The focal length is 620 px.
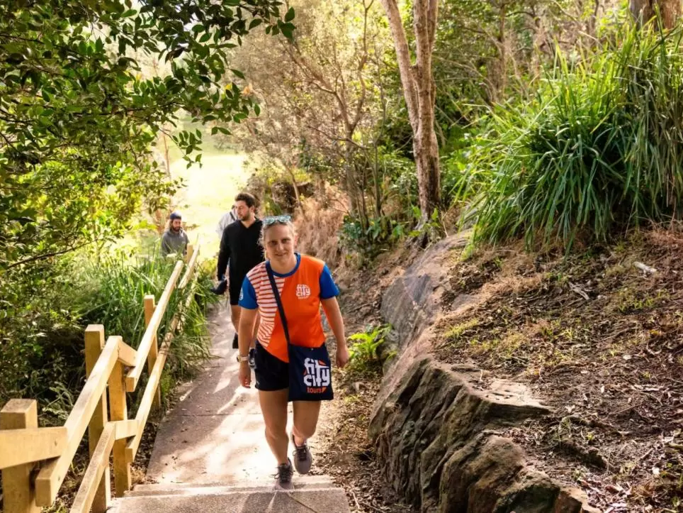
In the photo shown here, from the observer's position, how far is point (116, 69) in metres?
2.80

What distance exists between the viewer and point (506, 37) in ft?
32.6

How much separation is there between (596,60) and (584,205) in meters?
1.77

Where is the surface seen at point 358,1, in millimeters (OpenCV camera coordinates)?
(268, -4116, 10049)

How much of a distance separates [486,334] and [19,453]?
3.13m

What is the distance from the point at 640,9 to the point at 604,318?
127 inches

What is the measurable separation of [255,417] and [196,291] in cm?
315

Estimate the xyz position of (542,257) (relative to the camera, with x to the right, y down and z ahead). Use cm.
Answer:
(158, 1, 492)

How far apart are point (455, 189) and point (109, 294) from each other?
175 inches

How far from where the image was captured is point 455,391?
3.70 m

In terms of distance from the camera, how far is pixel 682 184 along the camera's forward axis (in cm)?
452

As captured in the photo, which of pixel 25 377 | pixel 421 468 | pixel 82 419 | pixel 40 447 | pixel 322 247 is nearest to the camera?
pixel 40 447

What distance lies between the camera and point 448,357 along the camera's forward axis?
4231 millimetres

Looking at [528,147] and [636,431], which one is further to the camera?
[528,147]

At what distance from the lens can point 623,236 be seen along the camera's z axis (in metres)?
4.61

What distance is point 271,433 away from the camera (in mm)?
3844

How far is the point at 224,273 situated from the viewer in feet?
22.2

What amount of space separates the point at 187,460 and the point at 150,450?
0.45 meters

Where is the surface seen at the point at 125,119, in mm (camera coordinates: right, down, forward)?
(-1262, -800, 3598)

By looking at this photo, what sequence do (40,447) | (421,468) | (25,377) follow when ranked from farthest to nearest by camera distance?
(25,377) → (421,468) → (40,447)

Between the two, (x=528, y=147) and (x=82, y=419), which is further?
(x=528, y=147)

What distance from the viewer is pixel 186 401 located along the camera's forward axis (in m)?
6.31

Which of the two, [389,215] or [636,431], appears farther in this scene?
[389,215]
